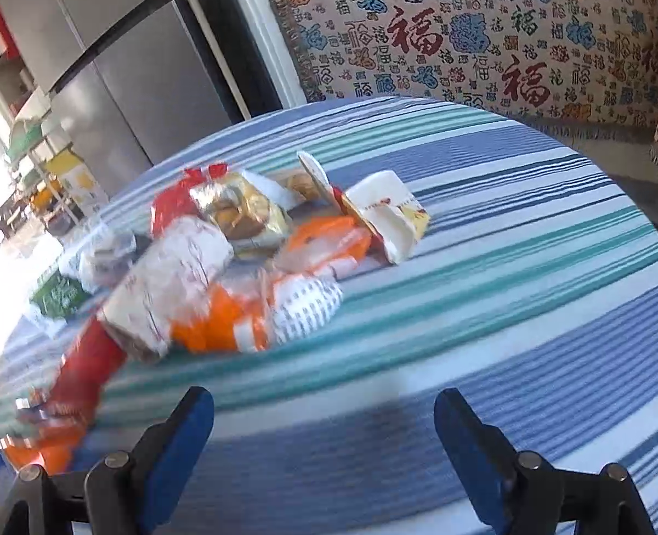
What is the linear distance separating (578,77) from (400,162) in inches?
26.37

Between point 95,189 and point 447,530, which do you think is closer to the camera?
point 447,530

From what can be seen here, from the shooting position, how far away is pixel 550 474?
0.186ft

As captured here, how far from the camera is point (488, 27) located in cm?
52.5

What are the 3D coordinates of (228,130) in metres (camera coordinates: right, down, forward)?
(-0.143, -0.200, 0.447)

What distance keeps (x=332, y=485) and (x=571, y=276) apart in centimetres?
16.0

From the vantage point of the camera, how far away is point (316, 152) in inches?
12.23

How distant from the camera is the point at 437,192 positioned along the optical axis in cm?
22.4

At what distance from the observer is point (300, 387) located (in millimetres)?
152

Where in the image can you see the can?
(44, 439)

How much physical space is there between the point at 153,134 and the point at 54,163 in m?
0.909

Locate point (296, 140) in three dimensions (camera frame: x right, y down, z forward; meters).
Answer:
(-0.035, -0.137, 0.345)

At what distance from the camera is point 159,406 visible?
0.162 m

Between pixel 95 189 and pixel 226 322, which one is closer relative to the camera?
pixel 226 322

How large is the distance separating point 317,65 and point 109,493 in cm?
87.0

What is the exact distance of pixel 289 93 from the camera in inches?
30.40

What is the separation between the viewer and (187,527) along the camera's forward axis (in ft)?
0.367

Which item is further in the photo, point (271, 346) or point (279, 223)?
point (279, 223)
